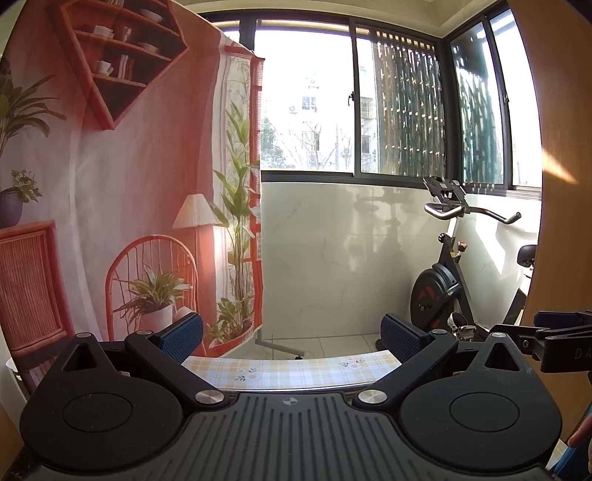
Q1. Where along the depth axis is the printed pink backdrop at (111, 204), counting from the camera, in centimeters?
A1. 64.4 cm

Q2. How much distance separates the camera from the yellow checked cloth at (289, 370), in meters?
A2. 0.656 m

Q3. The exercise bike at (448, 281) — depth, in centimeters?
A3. 123.6 cm

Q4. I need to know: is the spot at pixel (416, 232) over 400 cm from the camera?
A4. nope

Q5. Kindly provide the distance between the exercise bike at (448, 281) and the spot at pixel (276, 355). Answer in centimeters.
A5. 101.4 cm

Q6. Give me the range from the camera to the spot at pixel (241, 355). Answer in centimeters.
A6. 132.7 cm

